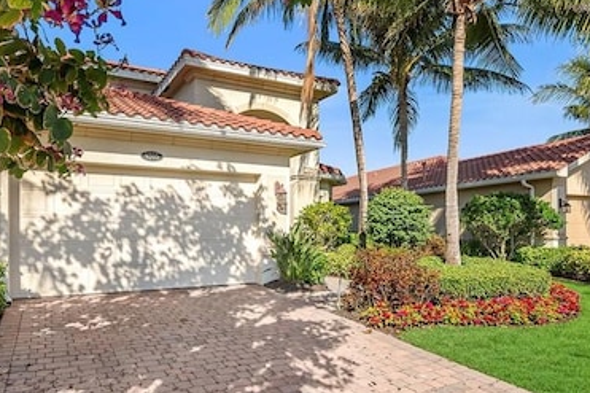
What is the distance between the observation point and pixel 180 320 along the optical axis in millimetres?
7045

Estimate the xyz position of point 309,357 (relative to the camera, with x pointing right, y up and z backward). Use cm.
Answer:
(17, -215, -554)

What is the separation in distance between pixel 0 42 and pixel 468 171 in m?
22.1

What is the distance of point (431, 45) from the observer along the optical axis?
18.3 metres

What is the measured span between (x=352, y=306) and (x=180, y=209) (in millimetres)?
4554

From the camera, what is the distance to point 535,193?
711 inches

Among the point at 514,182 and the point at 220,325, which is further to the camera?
the point at 514,182

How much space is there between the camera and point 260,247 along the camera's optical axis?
10850 millimetres

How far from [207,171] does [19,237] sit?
4263 millimetres

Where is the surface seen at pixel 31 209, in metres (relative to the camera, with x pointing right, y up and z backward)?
(-5.51, -0.27, -8.42)

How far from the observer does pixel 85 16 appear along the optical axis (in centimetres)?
212

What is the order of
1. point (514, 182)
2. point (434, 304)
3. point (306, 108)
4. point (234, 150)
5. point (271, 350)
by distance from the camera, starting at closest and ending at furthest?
point (271, 350) < point (434, 304) < point (234, 150) < point (306, 108) < point (514, 182)

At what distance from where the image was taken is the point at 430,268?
29.9ft

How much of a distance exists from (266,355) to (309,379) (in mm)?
916

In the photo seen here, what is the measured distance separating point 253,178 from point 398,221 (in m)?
5.02

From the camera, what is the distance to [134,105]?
9551mm

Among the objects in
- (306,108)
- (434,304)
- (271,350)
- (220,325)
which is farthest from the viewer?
(306,108)

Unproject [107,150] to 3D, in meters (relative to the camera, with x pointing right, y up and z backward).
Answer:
(-4.02, 0.96, -8.91)

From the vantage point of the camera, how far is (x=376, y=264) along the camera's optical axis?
823cm

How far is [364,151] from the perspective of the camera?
16.5 metres

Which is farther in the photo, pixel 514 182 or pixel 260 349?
pixel 514 182

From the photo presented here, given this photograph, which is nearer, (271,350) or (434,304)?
(271,350)

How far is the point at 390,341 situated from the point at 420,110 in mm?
17651
